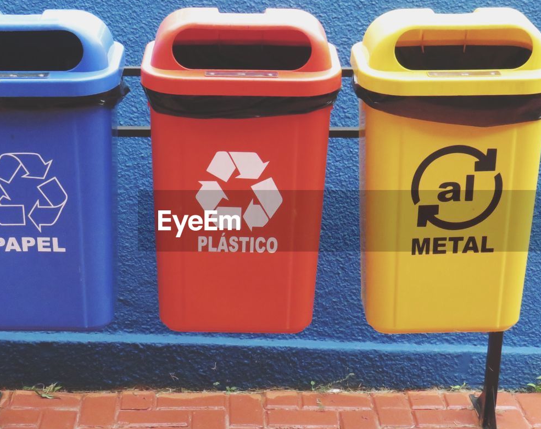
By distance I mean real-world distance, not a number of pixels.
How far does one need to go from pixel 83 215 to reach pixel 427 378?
171cm

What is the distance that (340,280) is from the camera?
3200mm

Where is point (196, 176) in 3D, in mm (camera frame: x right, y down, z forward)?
(-241, -125, 2429)

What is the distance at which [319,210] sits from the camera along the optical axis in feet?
8.29

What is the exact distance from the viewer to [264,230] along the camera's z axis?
8.25 feet

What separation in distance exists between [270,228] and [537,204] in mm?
1258

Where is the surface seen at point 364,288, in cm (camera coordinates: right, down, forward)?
(35, 28, 280)

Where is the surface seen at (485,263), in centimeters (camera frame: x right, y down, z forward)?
(73, 17, 258)

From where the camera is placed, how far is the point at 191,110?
7.63ft

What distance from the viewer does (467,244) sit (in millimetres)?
2545

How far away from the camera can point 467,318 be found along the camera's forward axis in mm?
2657

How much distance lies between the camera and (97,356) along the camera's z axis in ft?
10.5

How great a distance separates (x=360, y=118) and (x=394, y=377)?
1.28 meters

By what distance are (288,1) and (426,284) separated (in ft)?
3.85

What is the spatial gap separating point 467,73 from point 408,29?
236 millimetres

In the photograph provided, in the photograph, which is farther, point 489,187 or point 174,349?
point 174,349

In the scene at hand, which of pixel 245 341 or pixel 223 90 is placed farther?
pixel 245 341

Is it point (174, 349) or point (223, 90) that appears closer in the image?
point (223, 90)

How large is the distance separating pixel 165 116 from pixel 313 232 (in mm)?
638

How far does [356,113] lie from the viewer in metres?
2.99

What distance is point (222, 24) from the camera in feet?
7.60
